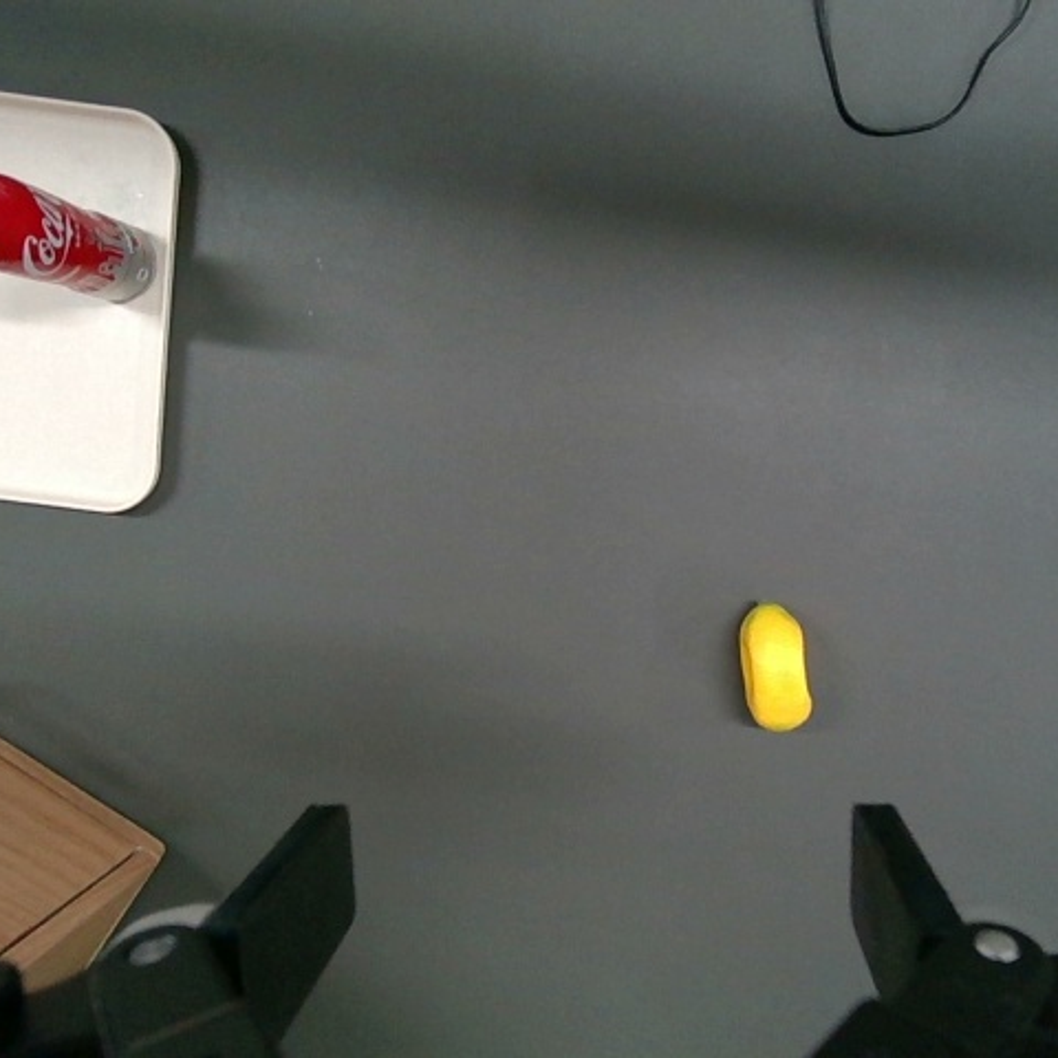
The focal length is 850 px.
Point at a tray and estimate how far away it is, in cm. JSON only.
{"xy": [38, 397], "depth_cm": 57.8}
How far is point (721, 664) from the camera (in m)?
0.608
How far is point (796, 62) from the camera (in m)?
0.569
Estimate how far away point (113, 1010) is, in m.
0.086
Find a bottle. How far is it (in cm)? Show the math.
Position in the image: (34, 230)
Edge pixels: (23, 275), (50, 195)
Apparent size = √((50 − 23)² + (275 − 195)²) = 84 px
Actual size ≈ 4.8 cm
Distance from the camera = focal length × actual size / apparent size = 850 × 4.8 / 84 = 48.6 cm
